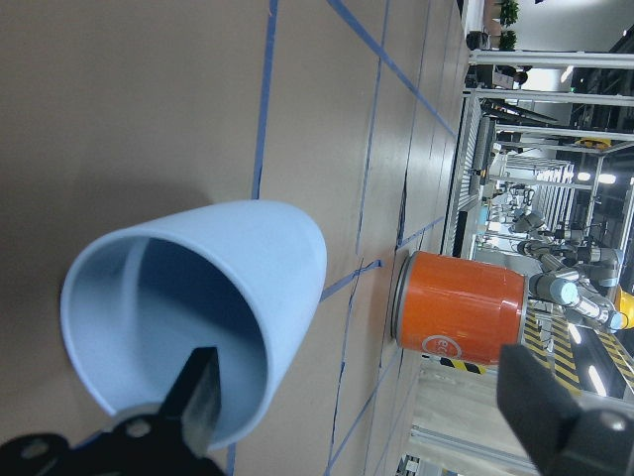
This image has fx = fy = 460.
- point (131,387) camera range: 0.18 metres
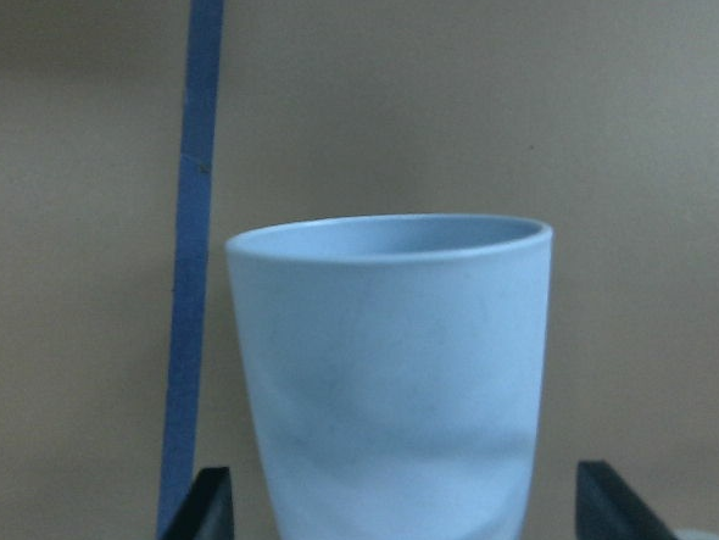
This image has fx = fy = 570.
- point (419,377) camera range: 0.15 metres
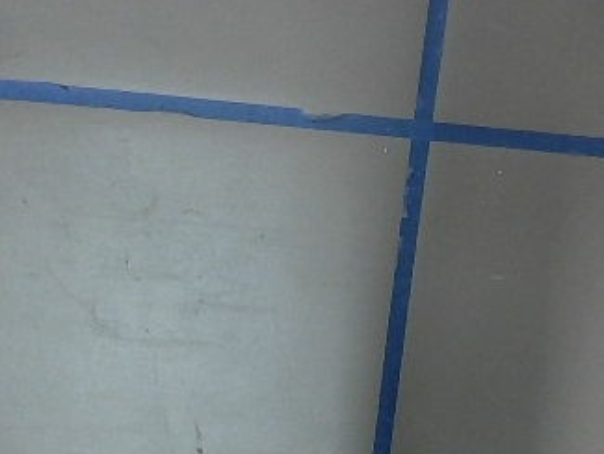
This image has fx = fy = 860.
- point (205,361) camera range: 0.47 metres
